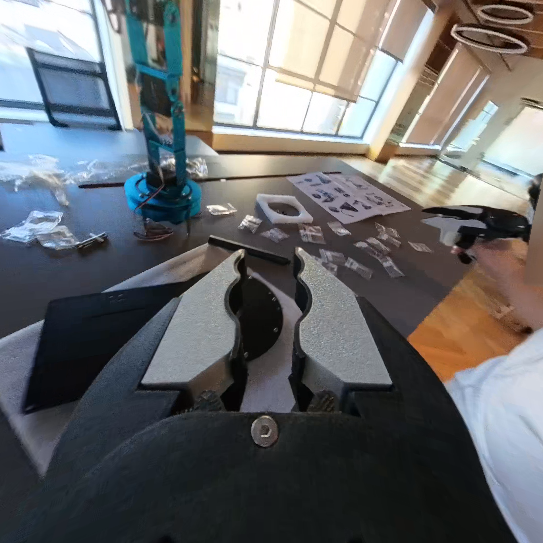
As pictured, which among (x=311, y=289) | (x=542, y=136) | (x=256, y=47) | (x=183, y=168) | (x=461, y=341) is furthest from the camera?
(x=542, y=136)

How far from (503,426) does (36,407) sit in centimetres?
47.4

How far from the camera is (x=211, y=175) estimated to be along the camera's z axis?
2.139 ft

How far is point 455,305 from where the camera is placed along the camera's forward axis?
7.457 ft

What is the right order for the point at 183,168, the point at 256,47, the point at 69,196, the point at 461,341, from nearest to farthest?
1. the point at 183,168
2. the point at 69,196
3. the point at 461,341
4. the point at 256,47

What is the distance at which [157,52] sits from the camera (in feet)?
0.891

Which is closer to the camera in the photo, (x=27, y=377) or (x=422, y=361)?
(x=422, y=361)

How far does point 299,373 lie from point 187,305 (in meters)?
0.049

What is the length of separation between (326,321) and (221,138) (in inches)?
160.46

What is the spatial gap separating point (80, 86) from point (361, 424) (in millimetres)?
2651

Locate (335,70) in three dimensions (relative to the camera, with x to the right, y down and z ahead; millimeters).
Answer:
(1202, -3733, 4264)

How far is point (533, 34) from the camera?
4470 millimetres

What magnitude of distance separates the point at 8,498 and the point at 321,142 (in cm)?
572.2

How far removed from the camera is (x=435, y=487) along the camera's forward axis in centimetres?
4.2

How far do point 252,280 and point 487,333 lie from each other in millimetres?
2674

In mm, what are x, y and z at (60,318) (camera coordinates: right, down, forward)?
(-241, 54, 262)

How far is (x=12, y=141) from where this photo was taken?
1.259 meters

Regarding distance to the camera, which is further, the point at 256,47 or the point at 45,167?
the point at 256,47

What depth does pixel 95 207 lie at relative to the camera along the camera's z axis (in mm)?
431

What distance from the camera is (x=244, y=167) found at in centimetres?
75.6

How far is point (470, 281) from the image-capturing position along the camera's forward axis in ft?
8.761

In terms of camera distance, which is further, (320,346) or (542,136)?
(542,136)

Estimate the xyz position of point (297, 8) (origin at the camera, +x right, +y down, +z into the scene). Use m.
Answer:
(0.378, -3.754, 3.274)
